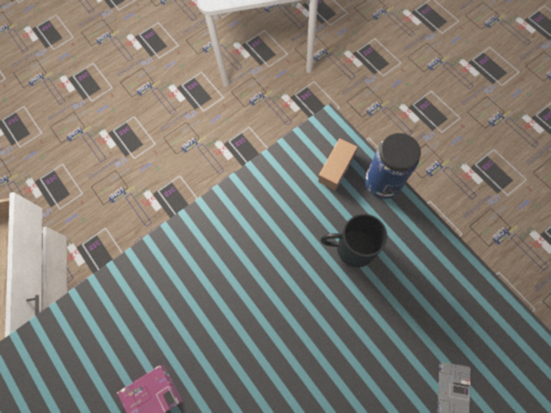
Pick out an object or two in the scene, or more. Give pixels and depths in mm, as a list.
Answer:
- jar (393, 165): 734 mm
- box (151, 393): 747 mm
- block (337, 164): 861 mm
- mug (360, 239): 846 mm

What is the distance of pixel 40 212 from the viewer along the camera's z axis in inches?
54.07

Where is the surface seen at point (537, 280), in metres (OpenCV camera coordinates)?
(0.977, 0.274, 1.580)

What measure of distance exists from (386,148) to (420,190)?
104.0 centimetres

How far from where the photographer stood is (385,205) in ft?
2.86

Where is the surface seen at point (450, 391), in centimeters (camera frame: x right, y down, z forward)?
(31.2, 33.1, 75.6)

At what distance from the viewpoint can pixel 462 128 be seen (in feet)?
5.87

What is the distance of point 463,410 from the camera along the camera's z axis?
74.5 centimetres

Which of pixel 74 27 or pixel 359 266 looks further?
pixel 74 27

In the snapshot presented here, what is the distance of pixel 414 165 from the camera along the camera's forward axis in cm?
73.6

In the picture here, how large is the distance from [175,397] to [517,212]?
4.883ft

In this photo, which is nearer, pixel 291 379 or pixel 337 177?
pixel 291 379

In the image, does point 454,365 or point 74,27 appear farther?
point 74,27

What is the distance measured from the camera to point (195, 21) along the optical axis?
202.1 cm

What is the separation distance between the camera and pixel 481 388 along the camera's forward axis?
756 mm

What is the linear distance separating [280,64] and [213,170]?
0.59 meters

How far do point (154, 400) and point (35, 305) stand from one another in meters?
0.67

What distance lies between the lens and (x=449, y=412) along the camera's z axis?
0.74 meters
